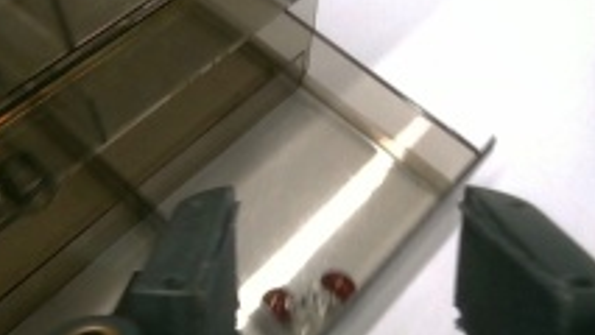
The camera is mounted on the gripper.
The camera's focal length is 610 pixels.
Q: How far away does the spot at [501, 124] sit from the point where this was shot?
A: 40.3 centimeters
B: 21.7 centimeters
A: B: 21.7 centimeters
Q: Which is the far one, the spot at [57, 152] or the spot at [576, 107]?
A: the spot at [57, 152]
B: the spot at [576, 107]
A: B: the spot at [576, 107]
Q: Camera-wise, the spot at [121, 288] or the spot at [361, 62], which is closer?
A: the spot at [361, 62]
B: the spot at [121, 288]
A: B: the spot at [121, 288]
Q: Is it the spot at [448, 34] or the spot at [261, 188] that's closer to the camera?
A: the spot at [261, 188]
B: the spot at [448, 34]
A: A: the spot at [261, 188]
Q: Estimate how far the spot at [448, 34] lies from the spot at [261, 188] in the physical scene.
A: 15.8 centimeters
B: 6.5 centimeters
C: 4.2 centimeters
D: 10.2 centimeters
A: D: 10.2 centimeters
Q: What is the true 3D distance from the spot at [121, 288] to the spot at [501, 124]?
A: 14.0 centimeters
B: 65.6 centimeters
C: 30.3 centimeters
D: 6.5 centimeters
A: A: 14.0 centimeters
